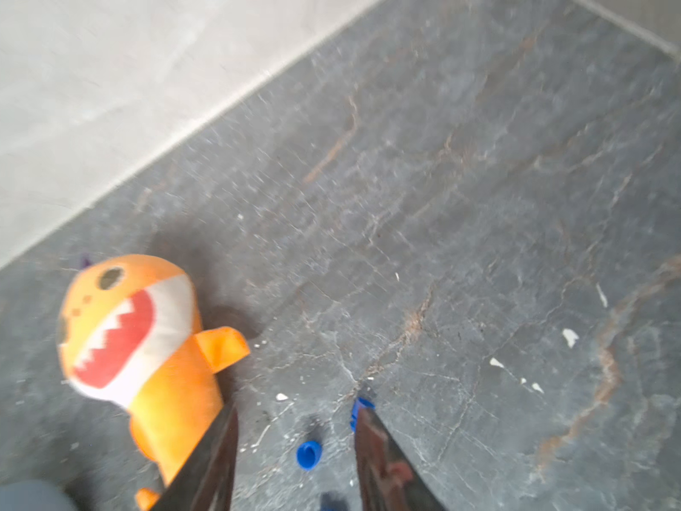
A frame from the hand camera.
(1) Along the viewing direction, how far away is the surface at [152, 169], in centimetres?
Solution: About 36.4 cm.
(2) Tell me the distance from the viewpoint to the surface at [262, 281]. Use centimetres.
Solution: About 27.3 cm.
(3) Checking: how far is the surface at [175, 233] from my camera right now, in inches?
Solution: About 12.5 in.
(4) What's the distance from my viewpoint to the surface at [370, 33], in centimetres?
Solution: About 35.2 cm.
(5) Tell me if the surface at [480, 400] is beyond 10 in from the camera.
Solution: No.
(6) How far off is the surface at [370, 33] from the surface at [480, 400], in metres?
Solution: About 0.374 m.
